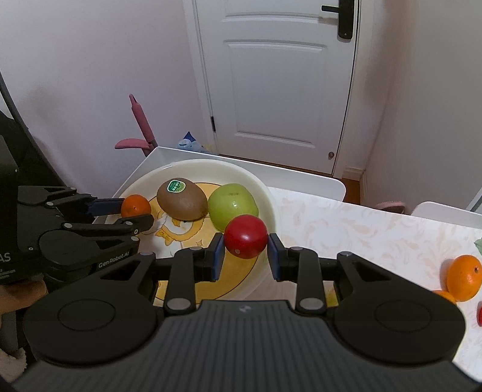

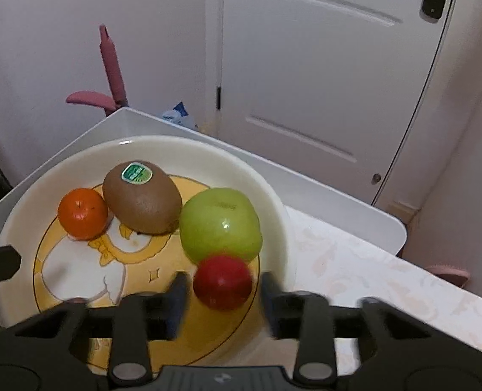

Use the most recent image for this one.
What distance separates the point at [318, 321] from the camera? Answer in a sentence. The point at [318, 321] appears at a camera distance of 0.080m.
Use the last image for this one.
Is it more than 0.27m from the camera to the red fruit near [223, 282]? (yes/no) No
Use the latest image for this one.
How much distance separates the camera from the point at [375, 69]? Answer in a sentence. The depth of the point at [375, 69] is 0.917m.
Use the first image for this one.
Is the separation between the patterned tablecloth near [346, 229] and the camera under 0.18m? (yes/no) No
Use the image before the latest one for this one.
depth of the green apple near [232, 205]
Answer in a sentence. The scene depth at the green apple near [232, 205] is 0.221m.
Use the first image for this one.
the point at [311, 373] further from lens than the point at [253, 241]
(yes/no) No
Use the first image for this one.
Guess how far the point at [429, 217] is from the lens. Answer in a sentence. From where the picture was taken, the point at [429, 217] is about 0.227m away.
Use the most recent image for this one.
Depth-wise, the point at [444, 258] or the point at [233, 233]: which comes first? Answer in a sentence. In the depth comparison of the point at [444, 258] and the point at [233, 233], the closer one is the point at [233, 233].
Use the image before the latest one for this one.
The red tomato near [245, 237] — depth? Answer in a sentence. The red tomato near [245, 237] has a depth from the camera of 0.131m.
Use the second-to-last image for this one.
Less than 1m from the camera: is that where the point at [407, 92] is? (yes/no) Yes
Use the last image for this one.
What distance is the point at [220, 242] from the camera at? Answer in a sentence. From the lens, the point at [220, 242] is about 0.179m away.
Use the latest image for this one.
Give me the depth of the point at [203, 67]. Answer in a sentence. The distance from the camera to the point at [203, 67] is 1.217m.
